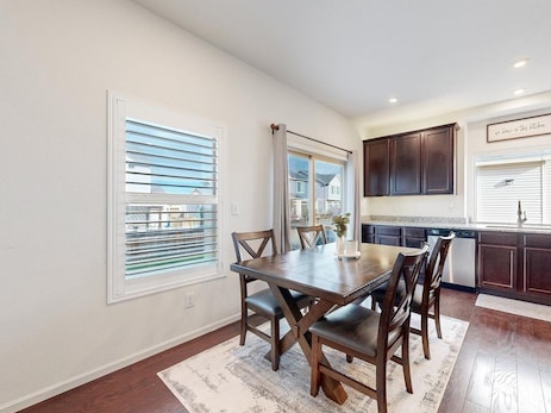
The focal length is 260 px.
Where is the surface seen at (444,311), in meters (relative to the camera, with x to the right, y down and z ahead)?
(1.99, 1.23, 2.75)

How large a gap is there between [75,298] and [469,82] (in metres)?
4.48

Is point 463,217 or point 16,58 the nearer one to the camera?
point 16,58

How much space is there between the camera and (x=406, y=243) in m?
3.91

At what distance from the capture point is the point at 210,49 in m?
2.70

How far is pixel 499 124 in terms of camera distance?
11.4ft

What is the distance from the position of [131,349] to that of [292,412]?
55.3 inches

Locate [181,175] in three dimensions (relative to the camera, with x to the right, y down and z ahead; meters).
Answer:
(-0.81, -0.28, 2.53)

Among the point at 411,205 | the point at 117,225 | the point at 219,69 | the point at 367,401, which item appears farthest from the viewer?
the point at 411,205

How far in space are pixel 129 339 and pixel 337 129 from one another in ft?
12.5

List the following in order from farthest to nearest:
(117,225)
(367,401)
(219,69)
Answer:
(219,69)
(117,225)
(367,401)

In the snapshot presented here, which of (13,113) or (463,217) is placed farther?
(463,217)

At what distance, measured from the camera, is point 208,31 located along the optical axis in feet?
8.24

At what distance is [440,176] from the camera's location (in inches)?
149

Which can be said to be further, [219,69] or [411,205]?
[411,205]

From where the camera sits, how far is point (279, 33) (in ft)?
7.90

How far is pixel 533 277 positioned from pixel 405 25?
3.27m

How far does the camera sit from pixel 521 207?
11.0 ft

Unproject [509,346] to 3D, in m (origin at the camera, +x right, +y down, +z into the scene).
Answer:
(2.04, 1.22, 1.95)

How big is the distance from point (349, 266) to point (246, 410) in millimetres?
1107

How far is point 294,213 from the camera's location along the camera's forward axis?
373 cm

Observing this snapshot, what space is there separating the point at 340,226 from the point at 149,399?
1.79m

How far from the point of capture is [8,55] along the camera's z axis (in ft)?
5.99
